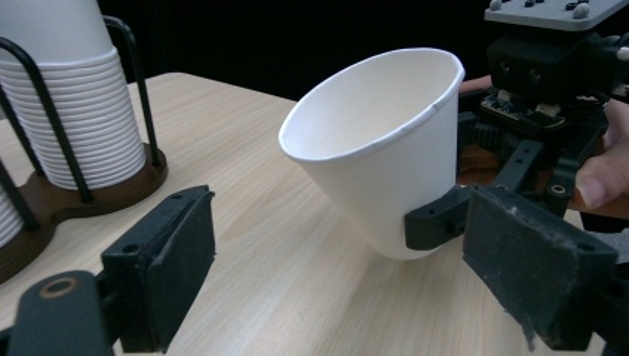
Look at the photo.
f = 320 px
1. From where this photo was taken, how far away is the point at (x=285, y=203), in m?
0.281 meters
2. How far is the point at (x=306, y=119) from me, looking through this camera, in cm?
16.8 centimeters
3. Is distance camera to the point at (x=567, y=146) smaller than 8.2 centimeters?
no
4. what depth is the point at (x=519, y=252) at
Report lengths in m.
0.068 meters
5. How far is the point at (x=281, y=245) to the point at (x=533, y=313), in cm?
18.8 centimeters
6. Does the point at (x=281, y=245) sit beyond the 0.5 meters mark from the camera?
no
